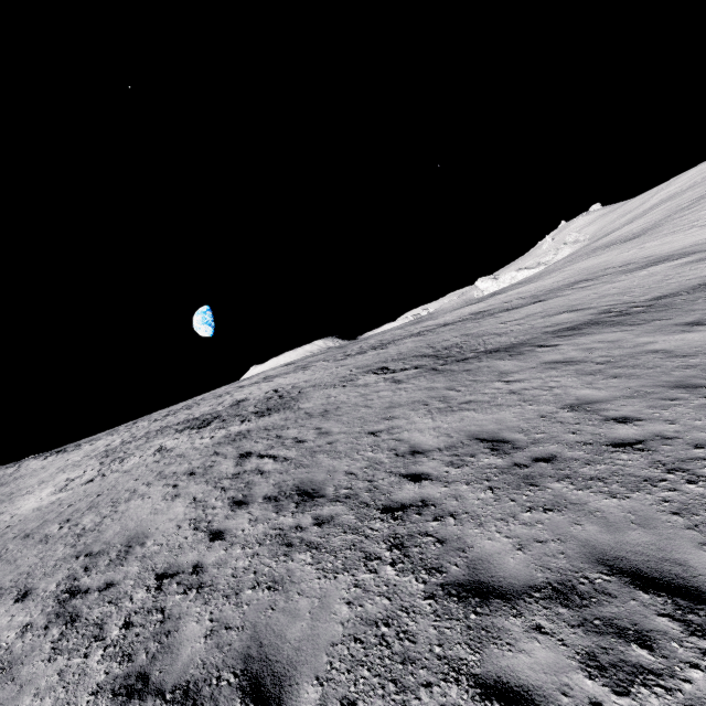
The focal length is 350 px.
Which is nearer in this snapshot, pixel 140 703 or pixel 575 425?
pixel 140 703

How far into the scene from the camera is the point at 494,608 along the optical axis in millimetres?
3750

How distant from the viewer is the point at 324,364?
35188 mm

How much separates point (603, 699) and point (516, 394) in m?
7.76

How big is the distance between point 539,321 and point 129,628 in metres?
20.8

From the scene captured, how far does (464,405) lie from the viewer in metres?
10.2

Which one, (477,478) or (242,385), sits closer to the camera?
(477,478)

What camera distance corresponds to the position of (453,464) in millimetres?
7027

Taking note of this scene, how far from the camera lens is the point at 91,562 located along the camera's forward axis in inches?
302

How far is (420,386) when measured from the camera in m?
13.8

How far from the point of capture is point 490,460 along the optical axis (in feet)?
22.2

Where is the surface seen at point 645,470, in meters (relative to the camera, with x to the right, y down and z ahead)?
(4.34, 1.74, 5.23)

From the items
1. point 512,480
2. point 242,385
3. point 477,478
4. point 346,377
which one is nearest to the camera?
point 512,480

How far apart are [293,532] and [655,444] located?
6280 millimetres

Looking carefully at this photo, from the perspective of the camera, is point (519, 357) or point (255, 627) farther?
point (519, 357)

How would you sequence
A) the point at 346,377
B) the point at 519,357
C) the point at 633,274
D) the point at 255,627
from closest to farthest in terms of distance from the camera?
the point at 255,627
the point at 519,357
the point at 346,377
the point at 633,274

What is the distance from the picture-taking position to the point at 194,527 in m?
7.70

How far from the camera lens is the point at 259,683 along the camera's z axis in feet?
12.1

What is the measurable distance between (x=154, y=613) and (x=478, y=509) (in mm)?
5121

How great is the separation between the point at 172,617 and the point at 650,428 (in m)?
8.36

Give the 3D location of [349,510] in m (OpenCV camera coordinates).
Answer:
(-0.07, 2.89, 6.50)

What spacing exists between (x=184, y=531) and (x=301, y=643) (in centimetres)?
485

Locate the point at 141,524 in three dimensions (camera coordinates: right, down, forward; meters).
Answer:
(-5.28, 4.29, 8.83)
